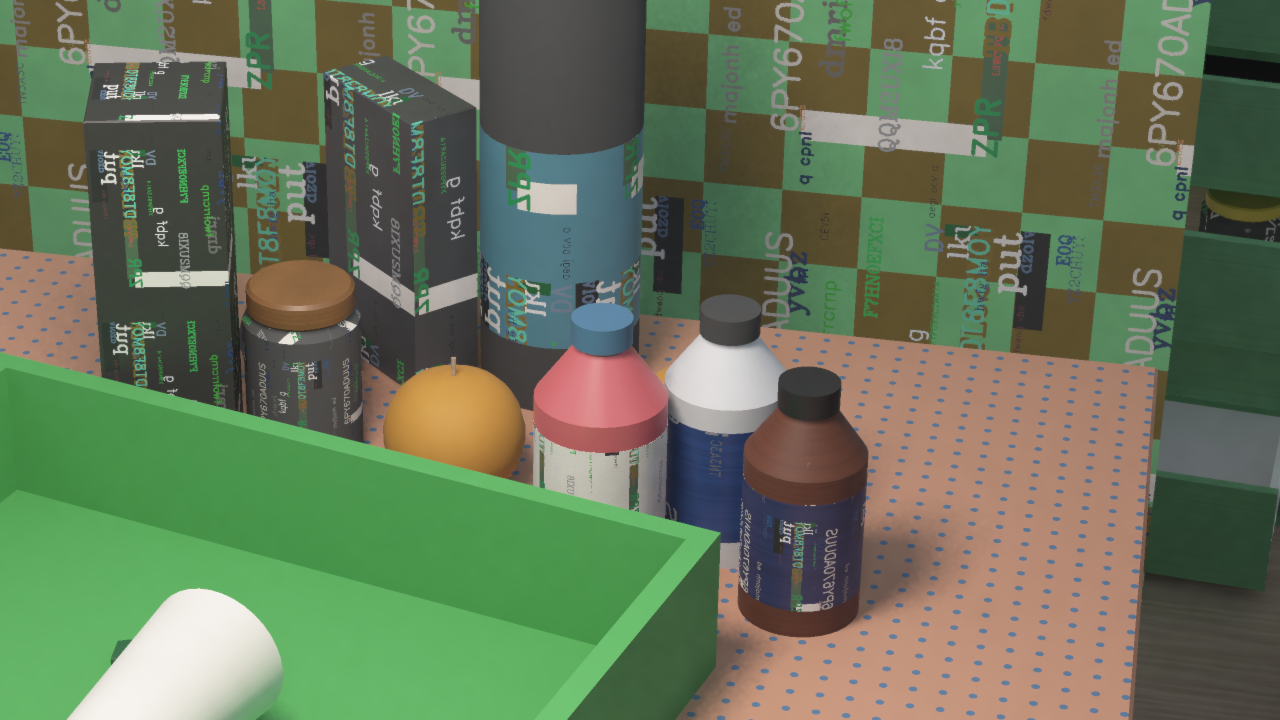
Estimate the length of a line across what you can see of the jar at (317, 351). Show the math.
Actual size ≈ 6.0 cm
Edges: (244, 353), (360, 350)
Size in pixels = √((360 − 244)² + (353 − 350)²) = 116 px
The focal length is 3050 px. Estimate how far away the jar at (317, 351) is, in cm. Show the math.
Distance from the camera = focal length × actual size / size in pixels = 3050 × 6.0 / 116 = 157.8 cm
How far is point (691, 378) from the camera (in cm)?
149.6
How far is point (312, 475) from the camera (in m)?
1.490
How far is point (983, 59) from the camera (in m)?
1.873
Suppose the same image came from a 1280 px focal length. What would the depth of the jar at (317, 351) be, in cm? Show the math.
Distance from the camera = focal length × actual size / size in pixels = 1280 × 6.0 / 116 = 66.2 cm
